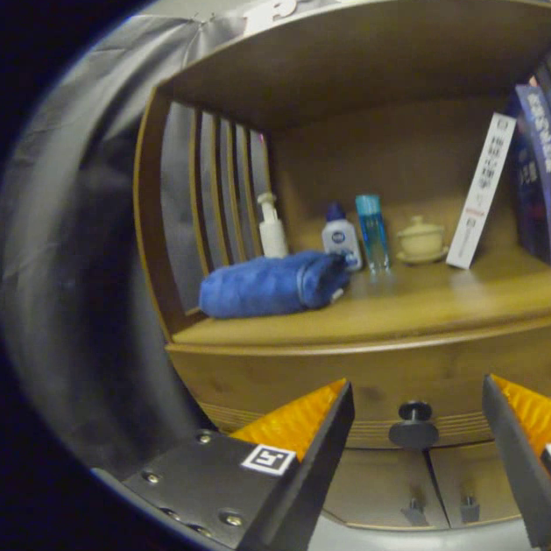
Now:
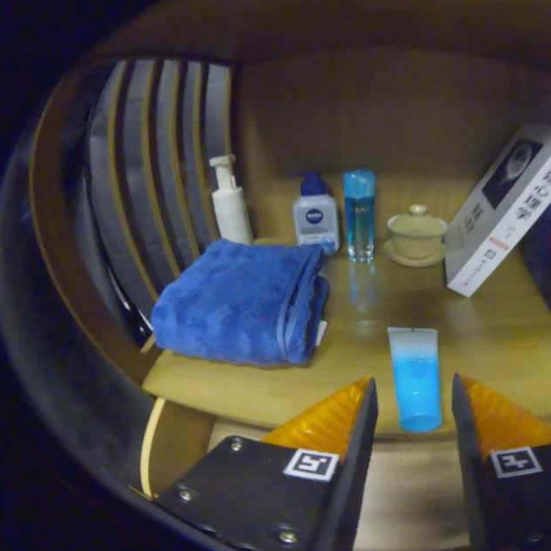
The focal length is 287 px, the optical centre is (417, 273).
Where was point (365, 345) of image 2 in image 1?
[372, 296]
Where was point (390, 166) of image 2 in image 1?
[394, 196]
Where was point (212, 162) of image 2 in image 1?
[258, 200]
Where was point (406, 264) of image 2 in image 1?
[415, 262]
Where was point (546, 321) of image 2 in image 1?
[541, 267]
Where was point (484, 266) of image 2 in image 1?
[471, 235]
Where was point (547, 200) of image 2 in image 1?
[498, 168]
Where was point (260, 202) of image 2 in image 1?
[298, 241]
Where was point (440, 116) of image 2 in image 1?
[421, 151]
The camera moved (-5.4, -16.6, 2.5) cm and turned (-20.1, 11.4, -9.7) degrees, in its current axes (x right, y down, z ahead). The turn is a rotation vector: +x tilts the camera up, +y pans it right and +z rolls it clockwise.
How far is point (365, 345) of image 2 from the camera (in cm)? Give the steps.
Same point in image 1: (372, 296)
Lens distortion: too large to triangulate
Depth ≈ 25.5 cm
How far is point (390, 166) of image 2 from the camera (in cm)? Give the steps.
Same point in image 1: (394, 196)
Lens distortion: too large to triangulate
Depth ≈ 39.6 cm
